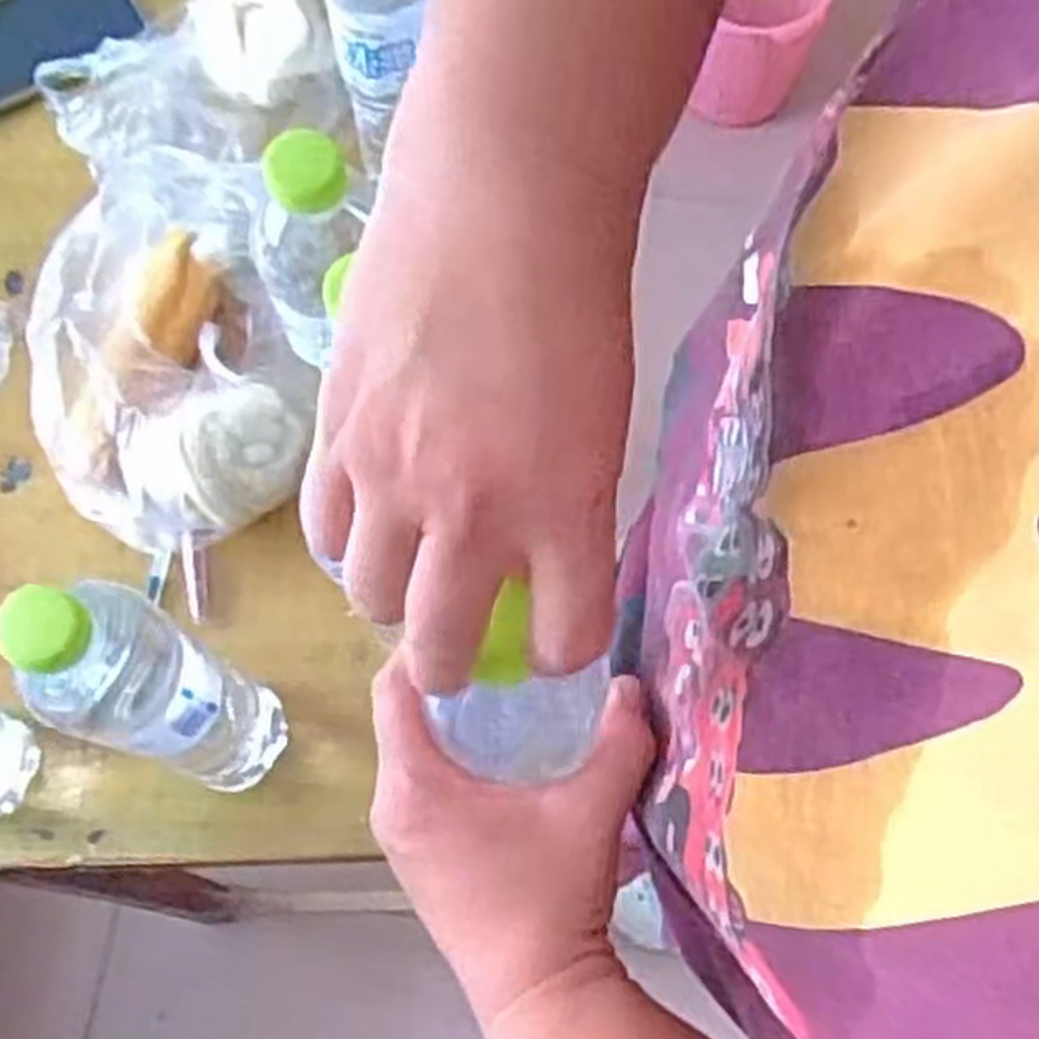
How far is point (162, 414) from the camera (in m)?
0.61
